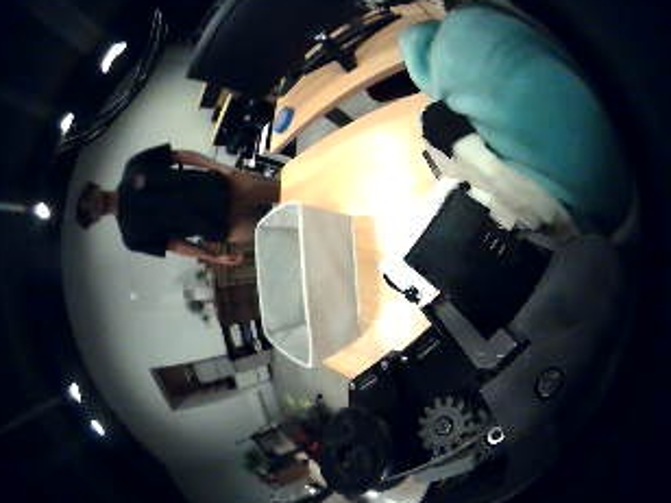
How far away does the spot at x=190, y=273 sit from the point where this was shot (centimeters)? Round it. 175 cm
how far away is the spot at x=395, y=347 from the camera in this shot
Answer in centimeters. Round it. 33 cm
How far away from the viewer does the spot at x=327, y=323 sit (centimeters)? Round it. 32 cm
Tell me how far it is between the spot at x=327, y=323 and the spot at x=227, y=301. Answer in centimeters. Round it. 223 cm
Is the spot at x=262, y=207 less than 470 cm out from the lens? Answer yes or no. yes
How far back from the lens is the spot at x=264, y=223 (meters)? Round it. 0.43 m
